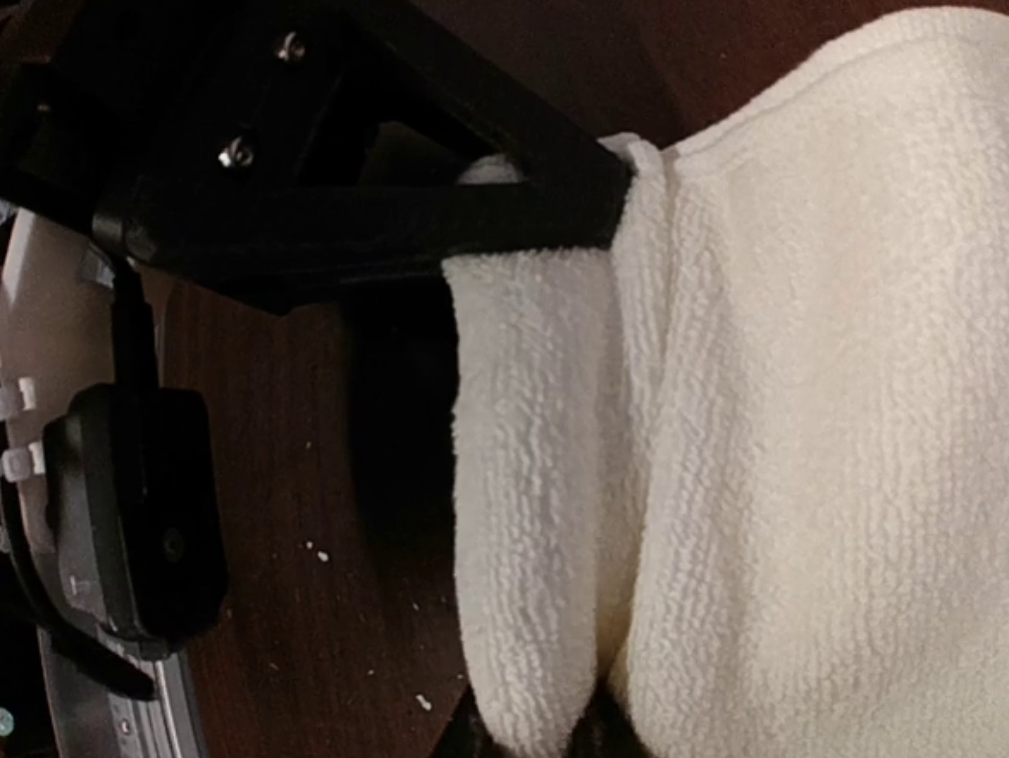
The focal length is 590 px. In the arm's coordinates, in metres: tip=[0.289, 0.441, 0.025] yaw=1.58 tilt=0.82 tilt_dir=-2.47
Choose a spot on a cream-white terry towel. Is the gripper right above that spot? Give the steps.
Cream-white terry towel: pixel (763, 436)
Going straight down, the gripper lands at: (537, 703)
Gap right in the image ≈ 0.038 m
Gap up in the image ≈ 0.046 m
Image right, in the arm's axes = (cos(yaw), sin(yaw)) = (cos(1.58), sin(1.58)) = (-0.009, 1.000)
Image up, in the arm's axes = (-sin(yaw), cos(yaw)) = (-1.000, -0.009)
Move = gap right × image right + gap up × image up = 0.038 × (-0.009, 1.000) + 0.046 × (-1.000, -0.009) = (-0.046, 0.038) m
New position = tip + move = (0.289, 0.441) + (-0.046, 0.038) = (0.243, 0.479) m
Distance to move = √((-0.046)² + 0.038²) = 0.060 m
Lined up (within 0.02 m)? 0.060 ≥ 0.02, so no
